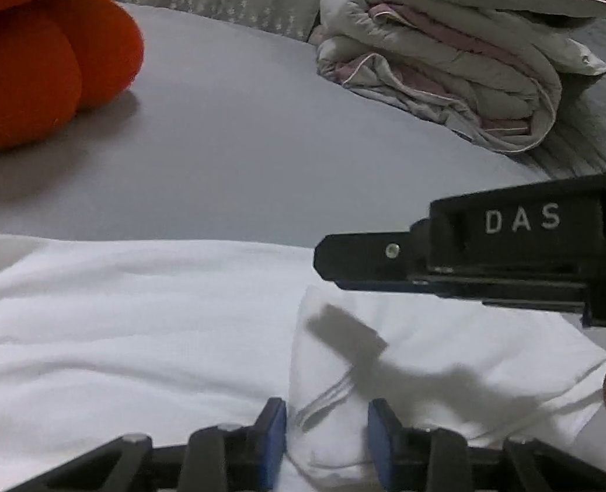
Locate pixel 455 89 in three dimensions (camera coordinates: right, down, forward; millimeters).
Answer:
(288, -312, 782)

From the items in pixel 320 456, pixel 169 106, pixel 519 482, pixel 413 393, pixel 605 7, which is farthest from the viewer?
pixel 605 7

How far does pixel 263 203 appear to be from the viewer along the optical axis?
0.947 ft

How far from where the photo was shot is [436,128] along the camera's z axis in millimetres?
752

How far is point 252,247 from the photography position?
23.3 cm

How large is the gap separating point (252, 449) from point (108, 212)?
17.5 centimetres

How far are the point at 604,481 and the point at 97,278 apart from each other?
0.19m

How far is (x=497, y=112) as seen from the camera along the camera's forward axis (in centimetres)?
79.9

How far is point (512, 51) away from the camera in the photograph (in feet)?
2.40

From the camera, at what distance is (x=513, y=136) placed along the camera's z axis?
799mm

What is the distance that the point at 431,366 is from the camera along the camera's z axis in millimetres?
191

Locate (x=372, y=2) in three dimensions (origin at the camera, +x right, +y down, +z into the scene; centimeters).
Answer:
(11.7, -44.1, 69.2)

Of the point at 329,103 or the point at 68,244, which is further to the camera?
the point at 329,103

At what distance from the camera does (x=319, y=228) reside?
0.29 metres

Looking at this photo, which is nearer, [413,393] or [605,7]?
[413,393]

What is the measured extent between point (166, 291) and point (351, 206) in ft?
0.60

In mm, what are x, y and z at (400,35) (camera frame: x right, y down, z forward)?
(168, -385, 716)

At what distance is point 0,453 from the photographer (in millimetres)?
99

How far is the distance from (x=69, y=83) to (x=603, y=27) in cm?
116.3

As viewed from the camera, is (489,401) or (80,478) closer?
(80,478)

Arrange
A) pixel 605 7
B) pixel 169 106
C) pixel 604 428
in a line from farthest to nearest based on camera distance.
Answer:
pixel 605 7 → pixel 169 106 → pixel 604 428

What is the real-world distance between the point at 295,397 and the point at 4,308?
120 mm

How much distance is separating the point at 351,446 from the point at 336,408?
0.69 inches
